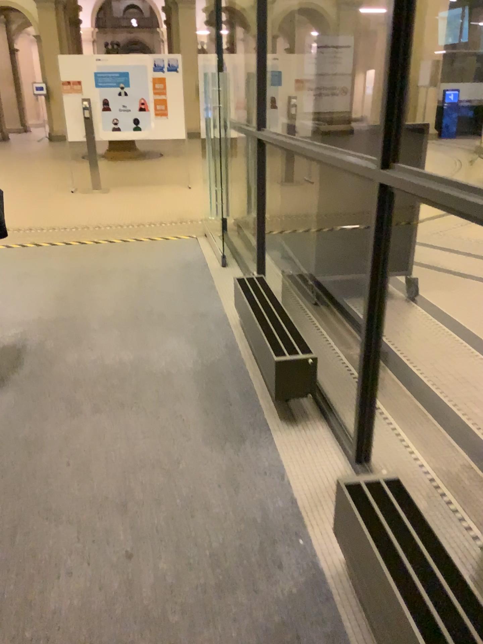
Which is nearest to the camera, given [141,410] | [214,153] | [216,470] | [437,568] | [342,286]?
[437,568]

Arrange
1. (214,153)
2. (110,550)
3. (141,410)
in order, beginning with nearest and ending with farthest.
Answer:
(110,550), (141,410), (214,153)

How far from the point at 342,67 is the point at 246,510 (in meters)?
3.93

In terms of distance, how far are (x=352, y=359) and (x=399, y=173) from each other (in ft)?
3.72

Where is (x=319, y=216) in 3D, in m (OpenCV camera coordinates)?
(0.55, -0.69, 3.70)

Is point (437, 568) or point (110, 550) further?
point (110, 550)

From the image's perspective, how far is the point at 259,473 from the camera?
2.09 meters

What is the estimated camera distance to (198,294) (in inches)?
156

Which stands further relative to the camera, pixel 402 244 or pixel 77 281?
pixel 77 281

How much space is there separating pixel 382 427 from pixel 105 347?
65.2 inches

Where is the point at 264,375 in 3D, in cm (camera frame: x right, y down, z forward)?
(12, 31, 279)

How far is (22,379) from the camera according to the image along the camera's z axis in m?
2.82

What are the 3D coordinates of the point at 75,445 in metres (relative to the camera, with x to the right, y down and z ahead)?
(-0.70, 0.56, 2.27)

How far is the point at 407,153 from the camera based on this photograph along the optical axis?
3684 mm

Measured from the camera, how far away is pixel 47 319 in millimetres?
3580

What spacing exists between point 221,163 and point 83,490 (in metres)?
3.15

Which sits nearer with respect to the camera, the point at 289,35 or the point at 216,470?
the point at 216,470

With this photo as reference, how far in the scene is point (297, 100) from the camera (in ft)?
15.5

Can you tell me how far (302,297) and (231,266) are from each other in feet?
4.22

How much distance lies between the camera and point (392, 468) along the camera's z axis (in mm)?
2170

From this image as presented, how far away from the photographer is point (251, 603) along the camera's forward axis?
1554 millimetres

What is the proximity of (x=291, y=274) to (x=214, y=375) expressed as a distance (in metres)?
1.15

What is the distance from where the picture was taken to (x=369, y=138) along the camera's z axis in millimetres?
4145
